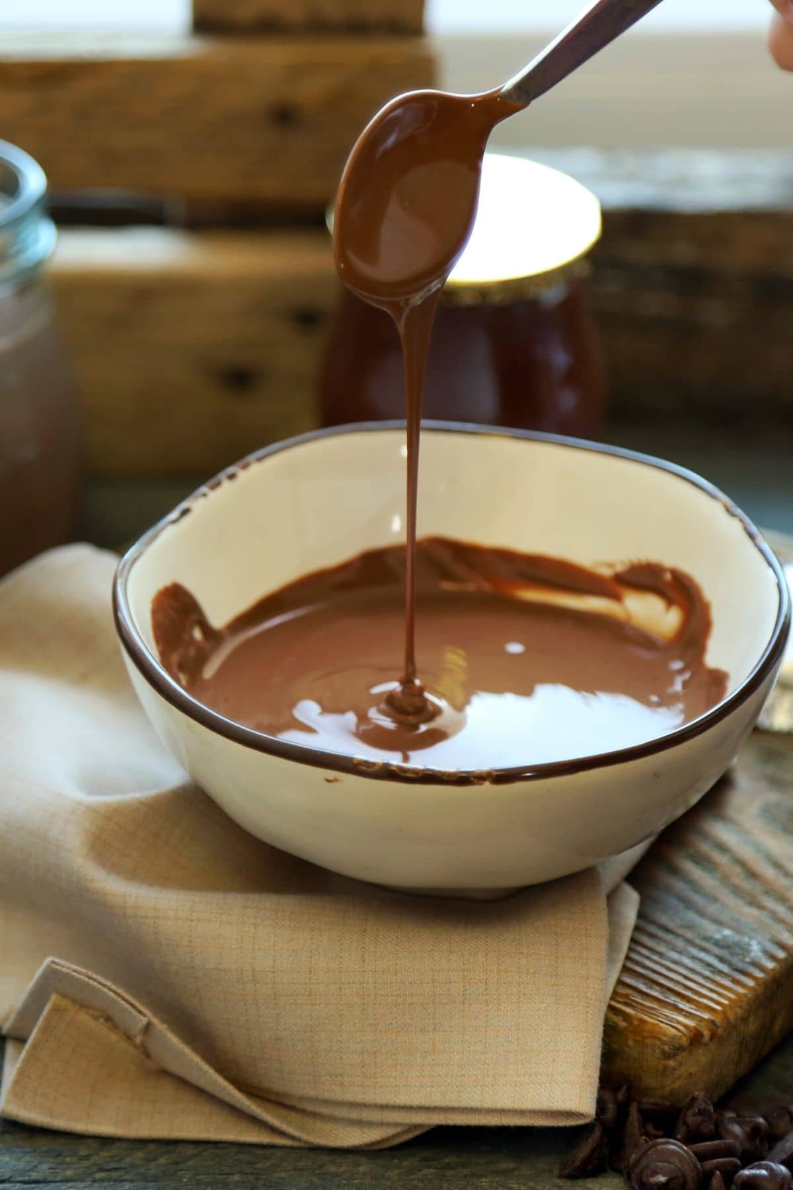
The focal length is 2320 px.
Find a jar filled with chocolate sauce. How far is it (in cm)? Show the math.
Position in the image: (491, 320)
Opposite edges: (327, 425), (598, 223)
Size in the image = √((598 − 327)² + (425 − 223)²) = 338 px
True size ≈ 8.6 cm
Depth = focal length × true size / size in the image = 2320 × 8.6 / 338 = 59.0 cm
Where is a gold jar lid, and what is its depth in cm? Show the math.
Position in the image: (523, 233)
Opposite edges: (445, 295), (583, 186)
Size in the image = √((583 − 445)² + (295 − 186)²) = 176 px
True size ≈ 4.4 cm
Depth = focal length × true size / size in the image = 2320 × 4.4 / 176 = 58.0 cm
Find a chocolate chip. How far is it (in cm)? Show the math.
Position in the image: (629, 1140)
Opposite edges: (618, 1172), (636, 1105)
Size in the image = √((636 − 618)² + (1172 − 1105)²) = 69 px
True size ≈ 1.4 cm
Depth = focal length × true size / size in the image = 2320 × 1.4 / 69 = 47.1 cm
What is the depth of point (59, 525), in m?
0.616
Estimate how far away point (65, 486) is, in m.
0.612
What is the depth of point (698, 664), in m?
0.499
